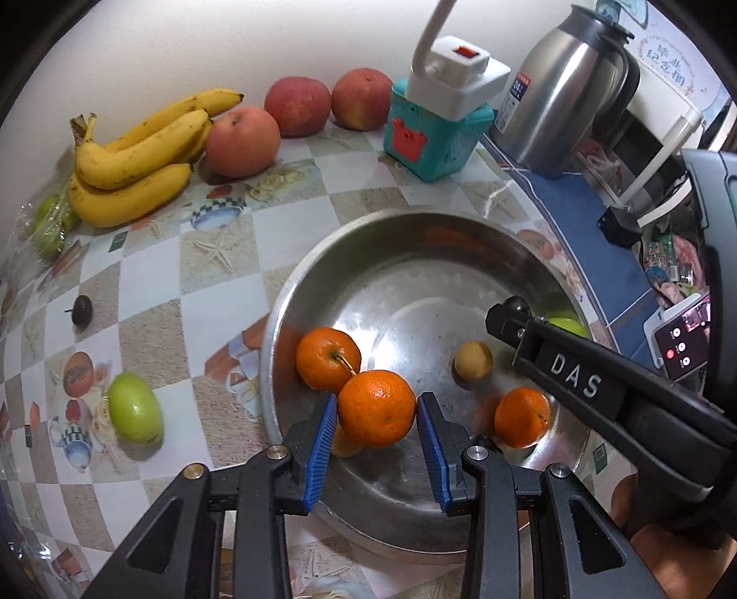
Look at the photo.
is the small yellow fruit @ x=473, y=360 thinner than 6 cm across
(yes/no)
Yes.
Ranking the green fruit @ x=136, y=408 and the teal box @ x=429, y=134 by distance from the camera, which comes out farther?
The teal box.
